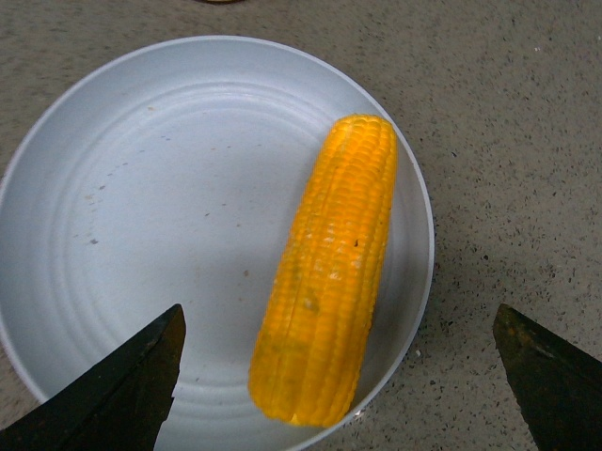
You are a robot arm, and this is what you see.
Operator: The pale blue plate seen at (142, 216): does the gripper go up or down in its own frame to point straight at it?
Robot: down
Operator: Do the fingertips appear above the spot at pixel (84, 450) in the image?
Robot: yes
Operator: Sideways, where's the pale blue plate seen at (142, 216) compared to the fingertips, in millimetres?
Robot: left: 98 millimetres
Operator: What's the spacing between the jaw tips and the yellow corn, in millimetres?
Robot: 67 millimetres
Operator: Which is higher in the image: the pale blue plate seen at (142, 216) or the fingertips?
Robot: the pale blue plate seen at (142, 216)
